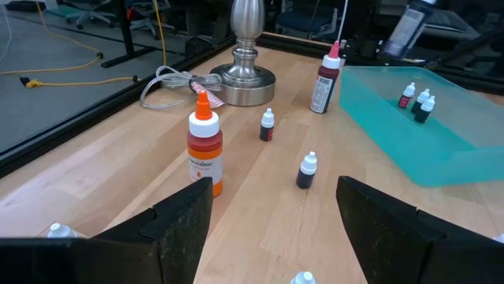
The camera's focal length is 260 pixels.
Suppose the image is mirrored across its vertical midline. Is the pink-topped bottle located at (329, 68) then left or right of centre? -> left
To slide the orange-topped bottle located at (203, 134) toward the pink-topped bottle located at (329, 68), which way do I push it, left or right, from the camera's view? -> right
Tapping the teal tray located at (445, 150) on its left edge sends it which way, toward the centre or away from the centre of the image? -> away from the centre
